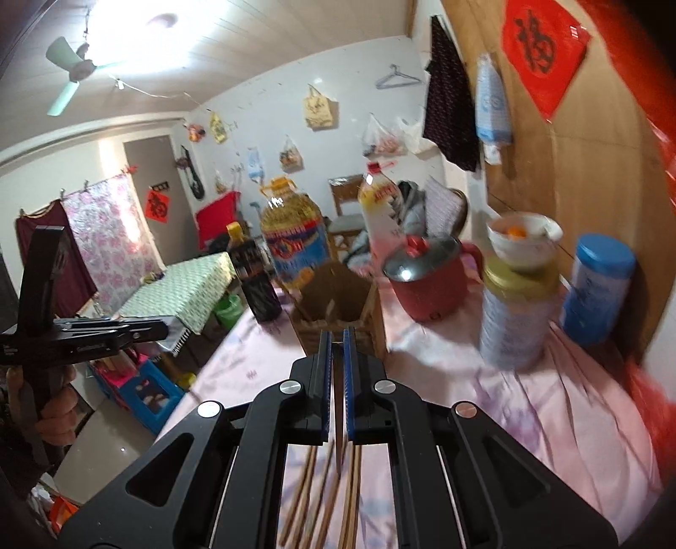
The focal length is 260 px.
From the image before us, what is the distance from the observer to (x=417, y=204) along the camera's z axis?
1214mm

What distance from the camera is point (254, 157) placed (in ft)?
8.478

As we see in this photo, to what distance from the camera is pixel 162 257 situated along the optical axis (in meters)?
2.430

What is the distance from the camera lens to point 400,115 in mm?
2110

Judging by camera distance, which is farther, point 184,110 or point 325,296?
point 184,110

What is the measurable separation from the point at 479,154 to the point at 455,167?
0.969 metres

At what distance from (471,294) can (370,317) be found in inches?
11.19

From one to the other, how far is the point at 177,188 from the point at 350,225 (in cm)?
223.4

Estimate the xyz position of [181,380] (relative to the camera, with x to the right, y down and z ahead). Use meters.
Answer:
(-1.130, 0.795, 1.497)

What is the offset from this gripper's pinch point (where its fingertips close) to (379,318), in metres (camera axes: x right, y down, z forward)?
(0.067, 0.045, 0.300)

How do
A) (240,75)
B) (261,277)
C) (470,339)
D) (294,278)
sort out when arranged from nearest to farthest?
(470,339)
(261,277)
(294,278)
(240,75)

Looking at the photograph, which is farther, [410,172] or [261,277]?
[410,172]

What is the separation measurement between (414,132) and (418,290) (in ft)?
7.067

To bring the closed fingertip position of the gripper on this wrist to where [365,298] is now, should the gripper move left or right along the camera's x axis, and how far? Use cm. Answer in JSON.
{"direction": "right", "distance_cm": 4.3}

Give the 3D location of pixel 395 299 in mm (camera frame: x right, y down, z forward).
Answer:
(137, 72, 622)

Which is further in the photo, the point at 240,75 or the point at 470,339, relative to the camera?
the point at 240,75

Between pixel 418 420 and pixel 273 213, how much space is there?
2.114 feet

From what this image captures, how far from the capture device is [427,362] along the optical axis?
42.9 centimetres

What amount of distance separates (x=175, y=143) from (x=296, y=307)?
335.9 cm

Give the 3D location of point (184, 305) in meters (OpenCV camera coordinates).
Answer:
(-1.033, 0.237, 1.511)

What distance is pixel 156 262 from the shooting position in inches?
89.88

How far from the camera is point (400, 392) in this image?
75mm

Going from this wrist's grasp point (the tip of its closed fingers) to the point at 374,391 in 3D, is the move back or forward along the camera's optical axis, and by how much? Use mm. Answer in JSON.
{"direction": "back", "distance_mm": 53}

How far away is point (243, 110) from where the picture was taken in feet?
7.661

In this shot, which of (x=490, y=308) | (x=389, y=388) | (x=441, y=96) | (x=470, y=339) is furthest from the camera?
(x=441, y=96)

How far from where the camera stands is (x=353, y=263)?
1.280 m

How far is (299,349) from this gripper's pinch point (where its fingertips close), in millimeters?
448
